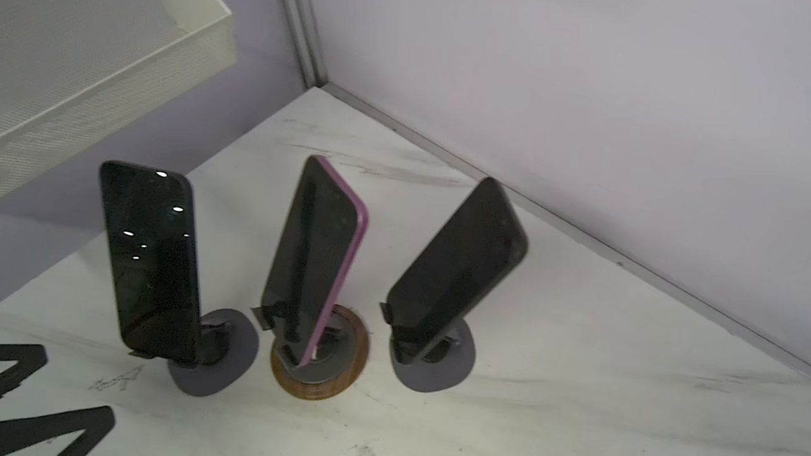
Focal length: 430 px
- Once the photo is flipped top to bottom, which side of the frame holds the black phone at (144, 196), left or right?
(A) right
(B) left
- (B)
- Where should a highlight box go to cover the stand at (229, 345), left or right?
(A) left
(B) right
- (A)
- Which side of the image has the black phone in it, left or right?
(A) right
(B) left
- (B)
